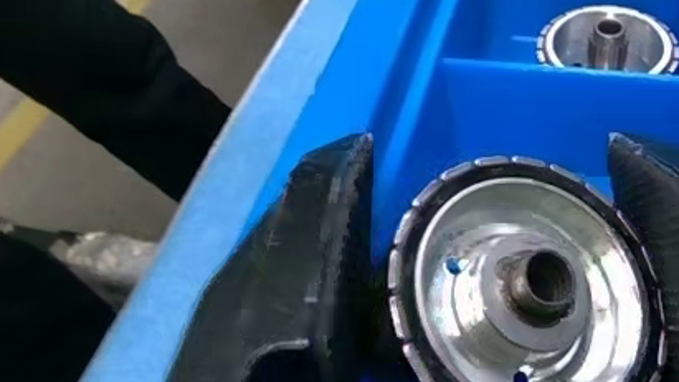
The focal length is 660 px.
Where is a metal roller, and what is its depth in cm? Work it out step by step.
Position in the image: (522, 305)
Endpoints: (387, 305), (658, 305)
Apparent size = 658 - 387 = 271 px
Real size: about 3.3 cm
Distance from the camera = focal length * real size / apparent size = 660 * 3.3 / 271 = 8.0 cm
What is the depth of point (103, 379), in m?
0.14
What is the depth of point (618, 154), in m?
0.10
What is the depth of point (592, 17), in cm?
16.1
